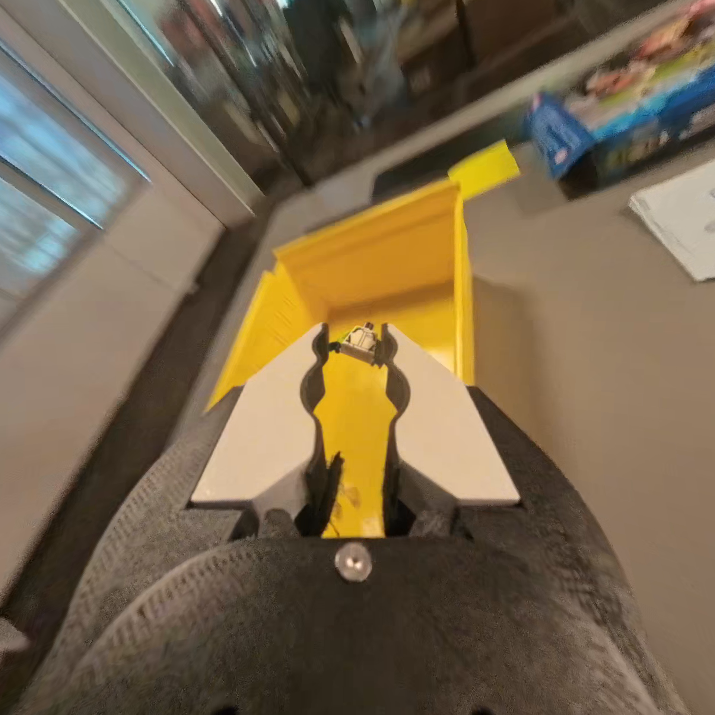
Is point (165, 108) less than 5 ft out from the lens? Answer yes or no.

no

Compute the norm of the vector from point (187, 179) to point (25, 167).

about 3.7 ft

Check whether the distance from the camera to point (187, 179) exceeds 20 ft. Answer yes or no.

no

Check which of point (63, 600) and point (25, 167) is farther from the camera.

point (25, 167)

